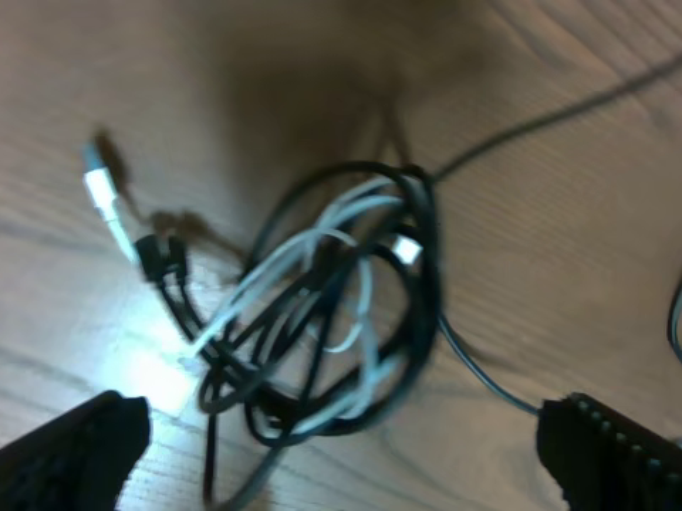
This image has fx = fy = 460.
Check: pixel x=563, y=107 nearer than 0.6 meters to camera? yes
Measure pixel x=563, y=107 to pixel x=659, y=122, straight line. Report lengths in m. That's roughly 0.065 meters.
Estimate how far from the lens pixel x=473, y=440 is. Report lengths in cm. Somewhere near 27.9 centimeters.
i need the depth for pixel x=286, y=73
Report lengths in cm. It's roughly 22.5 centimeters from the lens.
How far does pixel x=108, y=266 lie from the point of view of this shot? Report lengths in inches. That's 8.9 inches.
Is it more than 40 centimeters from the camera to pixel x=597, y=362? no
